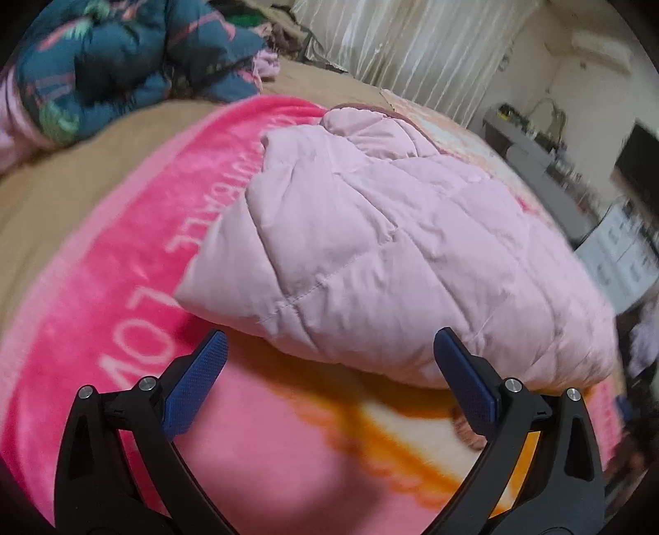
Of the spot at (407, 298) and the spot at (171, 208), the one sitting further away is the spot at (171, 208).
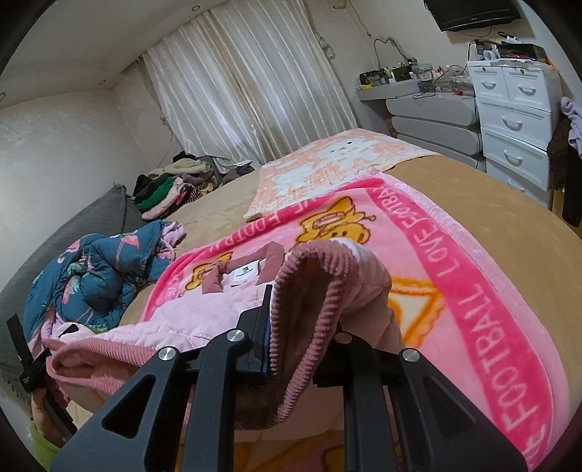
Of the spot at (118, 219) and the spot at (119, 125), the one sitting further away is the spot at (119, 125).
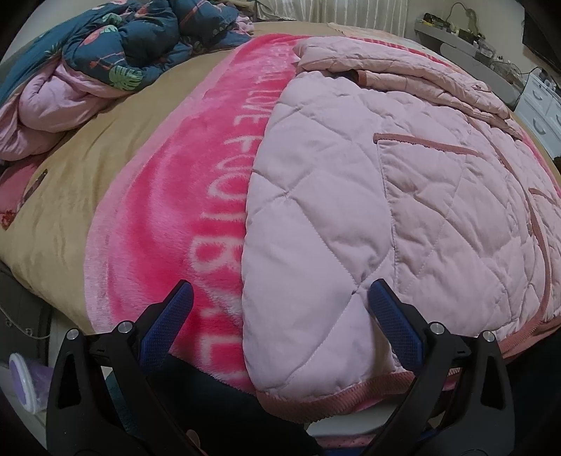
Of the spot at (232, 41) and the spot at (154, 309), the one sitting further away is the spot at (232, 41).
